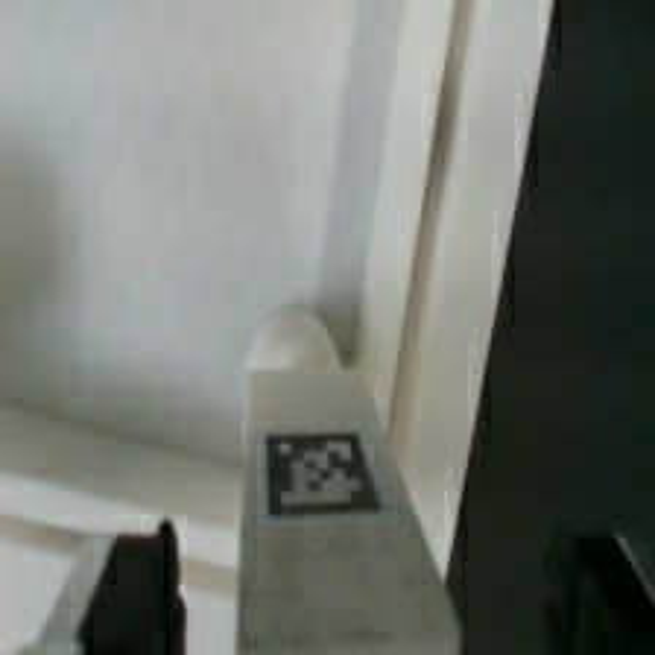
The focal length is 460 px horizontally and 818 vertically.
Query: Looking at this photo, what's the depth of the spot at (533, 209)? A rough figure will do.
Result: 17 centimeters
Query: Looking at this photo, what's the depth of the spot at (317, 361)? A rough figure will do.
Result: 14 centimeters
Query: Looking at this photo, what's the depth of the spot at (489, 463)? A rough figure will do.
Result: 18 centimeters
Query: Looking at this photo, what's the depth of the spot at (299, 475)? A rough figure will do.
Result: 9 centimeters
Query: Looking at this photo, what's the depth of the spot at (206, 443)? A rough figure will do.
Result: 16 centimeters
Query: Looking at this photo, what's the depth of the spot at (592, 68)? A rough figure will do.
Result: 17 centimeters
